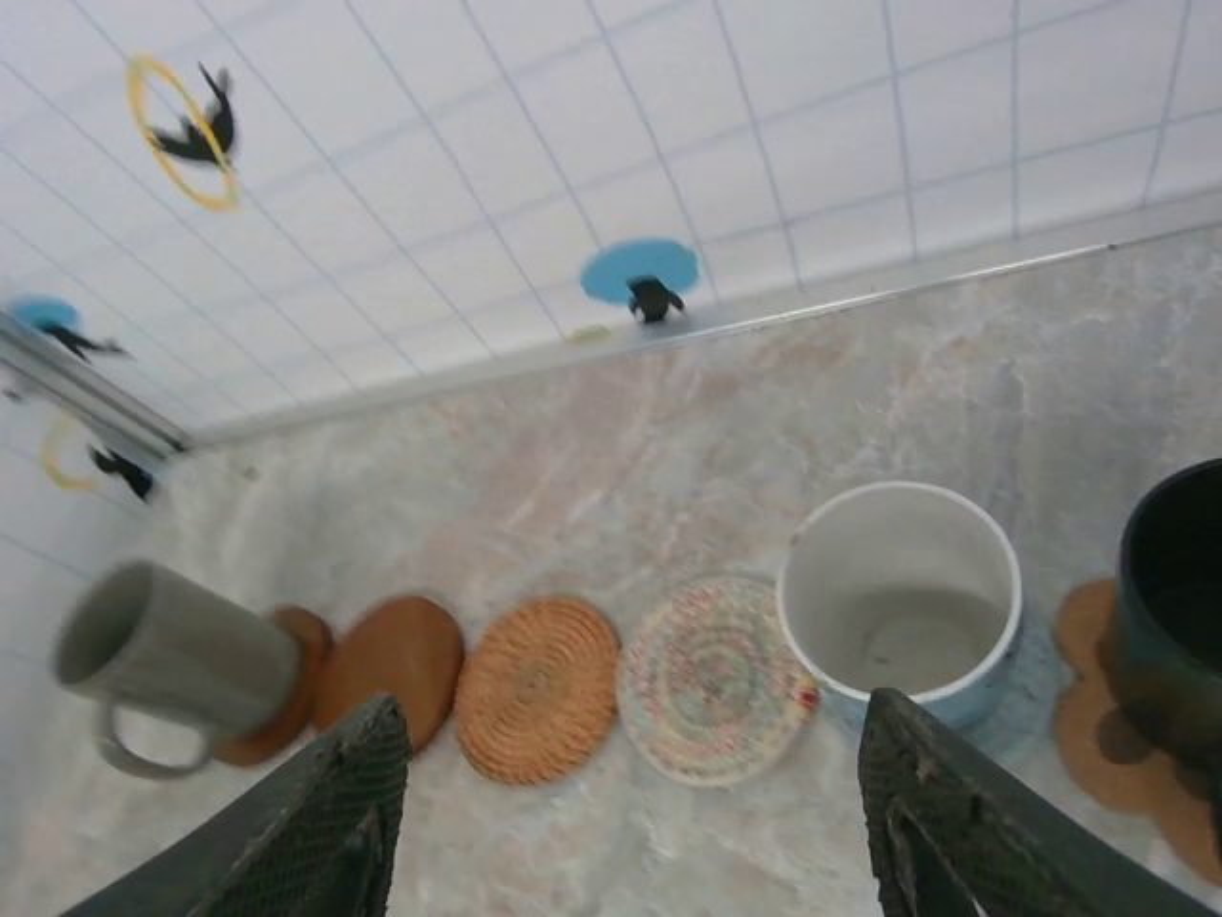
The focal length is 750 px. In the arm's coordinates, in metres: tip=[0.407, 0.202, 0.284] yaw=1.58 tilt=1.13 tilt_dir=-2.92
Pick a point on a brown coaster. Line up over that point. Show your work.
Brown coaster: at (537, 686)
Going straight down, the gripper lands at: (917, 915)
Gap right in the image ≈ -0.179 m
Gap up in the image ≈ 0.118 m
Image right, in the arm's axes = (cos(yaw), sin(yaw)) = (cos(1.58), sin(1.58)) = (-0.009, 1.000)
Image up, in the arm's axes = (-sin(yaw), cos(yaw)) = (-1.000, -0.009)
Move = gap right * image right + gap up * image up = -0.179 * (-0.009, 1.000) + 0.118 * (-1.000, -0.009) = (-0.116, -0.180) m
Target = tip + move = (0.407, 0.202) + (-0.116, -0.180) = (0.291, 0.022) m
Distance to move = sqrt((-0.116)^2 + (-0.180)^2) = 0.214 m
Lined up to begin with (within 0.02 m)? 0.214 >= 0.02, so no
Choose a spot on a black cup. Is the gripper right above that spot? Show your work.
Black cup: at (1165, 648)
Going straight down, the gripper lands at: (917, 915)
Gap right in the image ≈ 0.098 m
Gap up in the image ≈ 0.057 m
Image right, in the arm's axes = (cos(yaw), sin(yaw)) = (cos(1.58), sin(1.58)) = (-0.009, 1.000)
Image up, in the arm's axes = (-sin(yaw), cos(yaw)) = (-1.000, -0.009)
Move = gap right * image right + gap up * image up = 0.098 * (-0.009, 1.000) + 0.057 * (-1.000, -0.009) = (-0.058, 0.097) m
Target = tip + move = (0.407, 0.202) + (-0.058, 0.097) = (0.349, 0.299) m
Distance to move = sqrt((-0.058)^2 + 0.097^2) = 0.113 m
Lined up (within 0.02 m)? 0.113 >= 0.02, so no
